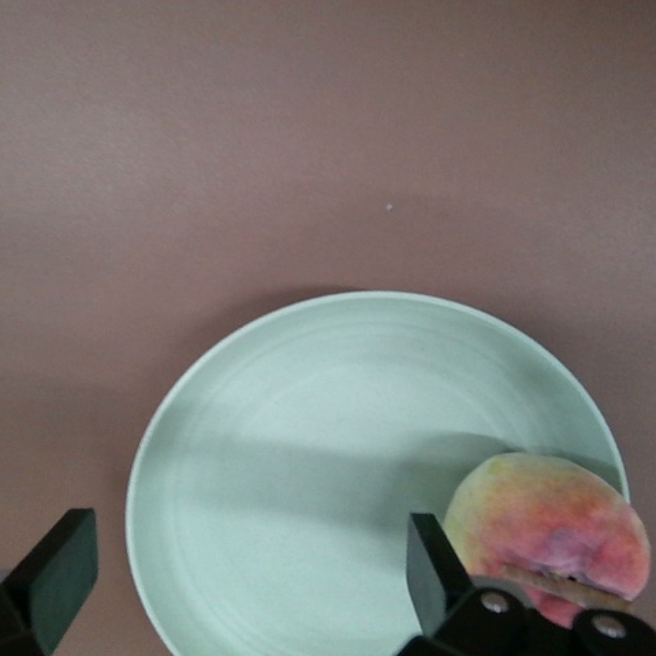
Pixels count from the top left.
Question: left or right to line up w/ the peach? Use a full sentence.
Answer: With the gripper as reference, the peach sits to the right.

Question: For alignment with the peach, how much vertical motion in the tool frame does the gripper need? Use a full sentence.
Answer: In the gripper's frame, the peach sits relative to its pointing line, up or down, at 0.018 meters down.

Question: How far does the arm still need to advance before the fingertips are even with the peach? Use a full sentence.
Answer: The along-axis distance from the fingertips to the peach works out to 0.027 meters.

